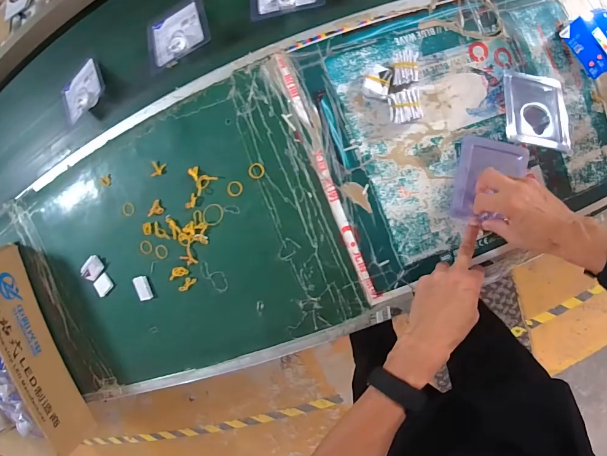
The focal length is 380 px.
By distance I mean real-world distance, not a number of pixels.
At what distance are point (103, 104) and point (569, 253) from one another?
2.255 feet

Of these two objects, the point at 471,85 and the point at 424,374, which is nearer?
the point at 424,374

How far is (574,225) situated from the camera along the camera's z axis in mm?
335

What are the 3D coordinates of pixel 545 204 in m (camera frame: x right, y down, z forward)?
(0.270, -0.024, 0.361)

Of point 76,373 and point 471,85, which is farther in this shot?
point 76,373

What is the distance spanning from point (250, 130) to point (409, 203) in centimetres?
23.8

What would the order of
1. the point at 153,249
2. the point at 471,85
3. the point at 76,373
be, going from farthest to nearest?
the point at 76,373 → the point at 153,249 → the point at 471,85

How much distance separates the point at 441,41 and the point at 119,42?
1.652 ft

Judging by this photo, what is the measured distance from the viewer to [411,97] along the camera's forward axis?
1.426 ft

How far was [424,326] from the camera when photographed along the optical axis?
1.278ft

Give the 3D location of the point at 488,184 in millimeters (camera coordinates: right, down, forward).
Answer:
(223, -52, 416)

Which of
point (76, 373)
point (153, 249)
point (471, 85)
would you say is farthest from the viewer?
point (76, 373)

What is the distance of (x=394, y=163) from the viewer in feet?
1.585

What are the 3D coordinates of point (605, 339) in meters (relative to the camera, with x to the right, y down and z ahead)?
(1.346, 0.548, 1.264)

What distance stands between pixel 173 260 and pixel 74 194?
0.216m

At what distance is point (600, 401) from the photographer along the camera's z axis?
1.374m

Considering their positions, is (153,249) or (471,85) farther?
(153,249)

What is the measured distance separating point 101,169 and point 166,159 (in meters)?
0.126

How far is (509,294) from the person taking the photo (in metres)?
1.241

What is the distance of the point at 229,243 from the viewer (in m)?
0.532

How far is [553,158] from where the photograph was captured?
0.452 m

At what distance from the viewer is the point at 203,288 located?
0.549 m

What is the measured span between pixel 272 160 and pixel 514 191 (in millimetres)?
311
